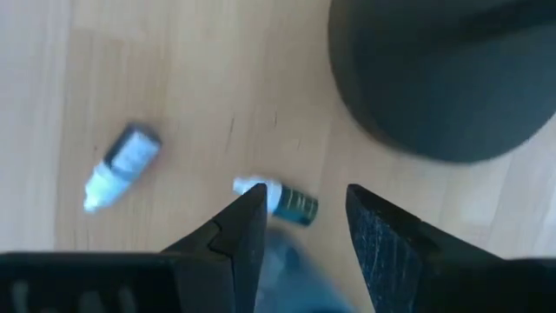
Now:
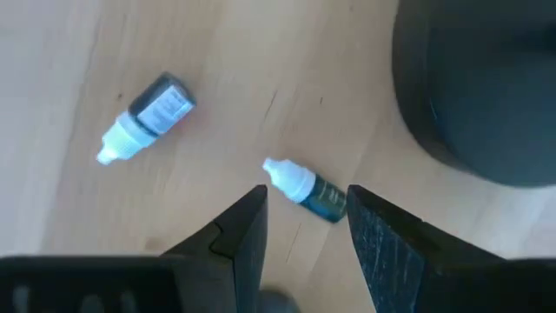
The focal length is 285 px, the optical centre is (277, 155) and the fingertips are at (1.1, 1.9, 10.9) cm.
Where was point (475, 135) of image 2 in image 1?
[417, 126]
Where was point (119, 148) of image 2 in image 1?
[101, 195]
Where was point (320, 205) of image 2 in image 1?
[289, 211]
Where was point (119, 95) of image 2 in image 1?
[94, 147]
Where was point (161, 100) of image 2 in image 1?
[129, 147]
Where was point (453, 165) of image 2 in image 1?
[410, 153]
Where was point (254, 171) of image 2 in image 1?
[225, 191]
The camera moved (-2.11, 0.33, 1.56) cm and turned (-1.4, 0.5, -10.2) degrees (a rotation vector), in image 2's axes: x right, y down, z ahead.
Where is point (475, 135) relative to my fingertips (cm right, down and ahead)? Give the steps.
In image 1: (417, 126)
Lens distortion: small
Without the rotation = (417, 126) rotated by (1.4, -0.5, 10.2) degrees = (418, 144)
Disparity in x = 418 - 475 = -57 px
Pixels from centre = 418 - 277 = 141 px
Depth = (focal length · move right - pixels from centre · move ahead) / disparity = (285 · (-2.11) - 141 · 1.56) / (-57) = (-601.35 - 219.96) / (-57) = -821.31 / (-57) = 14.4 cm
Right of the camera = (x - centre x) · depth / focal length = (475 - 277) · 14.4 / 285 = 10.0 cm
Down from the camera = (y - centre y) · depth / focal length = (135 - 155) · 14.4 / 285 = -1.0 cm
Offset = (right, down, depth) - fingertips = (10.0, -1.0, 14.4) - (1.1, 1.9, 10.9) = (8.9, -2.9, 3.5) cm
Is that point where the fingertips would close? no
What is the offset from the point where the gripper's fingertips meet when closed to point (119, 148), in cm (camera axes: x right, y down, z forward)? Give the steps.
In image 1: (101, 195)
Lens distortion: small
Without the rotation = (101, 195) rotated by (1.4, -0.5, 10.2) degrees = (94, 156)
Disparity in x = 94 - 119 = -25 px
Pixels from centre = 94 - 277 = -183 px
Depth = (focal length · move right - pixels from centre · move ahead) / disparity = (285 · (-2.11) - (-183) · 1.56) / (-25) = (-601.35 - (-285.48)) / (-25) = -315.87 / (-25) = 12.6 cm
Right of the camera = (x - centre x) · depth / focal length = (119 - 277) · 12.6 / 285 = -7.0 cm
Down from the camera = (y - centre y) · depth / focal length = (148 - 155) · 12.6 / 285 = -0.3 cm
Offset = (right, down, depth) - fingertips = (-7.0, -0.3, 12.6) - (1.1, 1.9, 10.9) = (-8.1, -2.2, 1.7) cm
Is that point where the fingertips would close? no
